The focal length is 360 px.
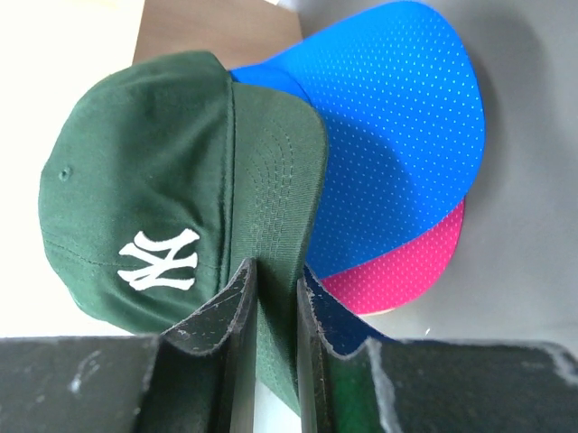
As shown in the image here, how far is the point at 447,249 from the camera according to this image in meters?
0.228

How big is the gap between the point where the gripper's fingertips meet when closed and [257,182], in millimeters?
39

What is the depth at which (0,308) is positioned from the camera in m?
0.675

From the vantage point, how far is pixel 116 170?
0.532 ft

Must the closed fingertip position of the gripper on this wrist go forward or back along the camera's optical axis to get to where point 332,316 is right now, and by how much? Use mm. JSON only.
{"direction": "back", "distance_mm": 61}

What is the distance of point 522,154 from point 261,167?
0.158 metres

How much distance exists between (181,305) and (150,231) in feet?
0.136

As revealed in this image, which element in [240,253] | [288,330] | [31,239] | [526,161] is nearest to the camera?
[288,330]

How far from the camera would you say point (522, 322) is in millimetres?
197

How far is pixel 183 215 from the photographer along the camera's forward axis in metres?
0.167

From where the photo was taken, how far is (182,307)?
7.07 inches

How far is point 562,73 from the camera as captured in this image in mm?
192

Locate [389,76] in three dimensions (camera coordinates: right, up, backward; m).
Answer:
(0.051, 0.073, -0.180)

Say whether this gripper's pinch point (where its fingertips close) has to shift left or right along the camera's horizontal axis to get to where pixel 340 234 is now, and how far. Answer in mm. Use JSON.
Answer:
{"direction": "right", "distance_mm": 32}

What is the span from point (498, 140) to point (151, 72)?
207mm

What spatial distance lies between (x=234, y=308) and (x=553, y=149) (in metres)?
0.197

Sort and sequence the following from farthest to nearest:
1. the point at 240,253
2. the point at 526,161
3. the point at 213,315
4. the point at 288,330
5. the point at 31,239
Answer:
1. the point at 31,239
2. the point at 526,161
3. the point at 240,253
4. the point at 288,330
5. the point at 213,315

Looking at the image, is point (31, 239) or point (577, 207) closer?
point (577, 207)

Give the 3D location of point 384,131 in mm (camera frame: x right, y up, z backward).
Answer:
(50, 46, -184)

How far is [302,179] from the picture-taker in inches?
5.64

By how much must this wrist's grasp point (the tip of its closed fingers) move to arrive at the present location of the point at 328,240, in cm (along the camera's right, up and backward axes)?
(2.5, 0.9, -4.5)

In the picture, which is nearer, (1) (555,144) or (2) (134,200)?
(2) (134,200)

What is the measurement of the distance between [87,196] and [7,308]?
2.329 ft

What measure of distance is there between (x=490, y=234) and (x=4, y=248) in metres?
0.866

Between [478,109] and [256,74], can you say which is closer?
[478,109]

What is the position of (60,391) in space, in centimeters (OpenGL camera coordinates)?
(-2.0, -1.5, -3.1)

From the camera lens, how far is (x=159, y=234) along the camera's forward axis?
0.167m
